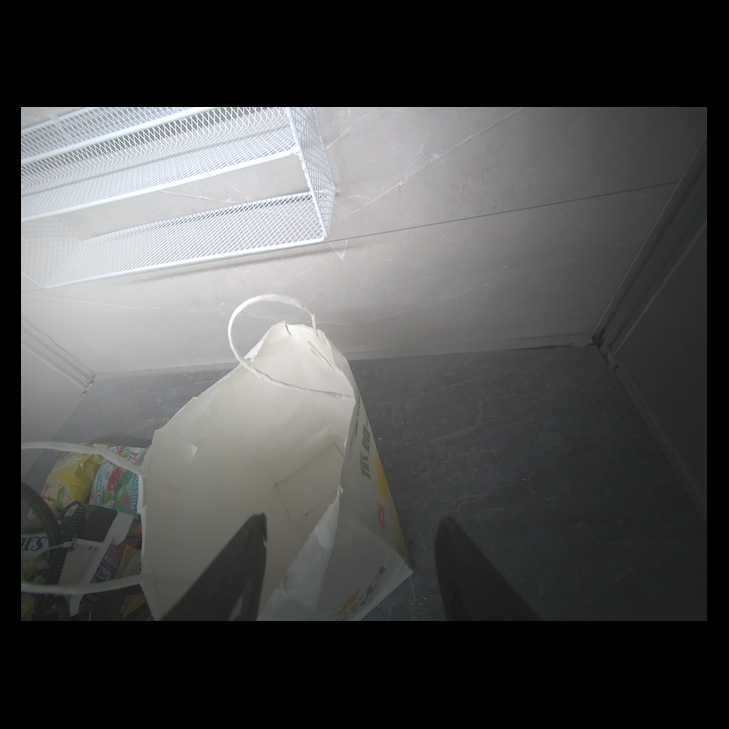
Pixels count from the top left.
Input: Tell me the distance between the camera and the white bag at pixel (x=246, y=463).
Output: The distance between the lens and the white bag at pixel (x=246, y=463) is 0.349 m.
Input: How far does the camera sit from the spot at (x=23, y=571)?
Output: The spot at (x=23, y=571) sits 0.407 m from the camera.
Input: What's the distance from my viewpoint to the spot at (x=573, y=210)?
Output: Measured from the camera, the spot at (x=573, y=210) is 0.385 m away.
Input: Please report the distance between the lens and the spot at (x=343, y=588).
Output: Measured from the camera, the spot at (x=343, y=588) is 0.198 m away.
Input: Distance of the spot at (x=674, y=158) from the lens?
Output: Relative to the camera, the spot at (x=674, y=158) sits at a depth of 0.343 m.
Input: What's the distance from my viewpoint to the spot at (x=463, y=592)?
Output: The scene depth at the spot at (x=463, y=592) is 0.071 m.
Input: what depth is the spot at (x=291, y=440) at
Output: The photo places the spot at (x=291, y=440) at a depth of 0.404 m.
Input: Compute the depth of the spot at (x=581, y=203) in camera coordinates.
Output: The scene depth at the spot at (x=581, y=203) is 0.380 m.
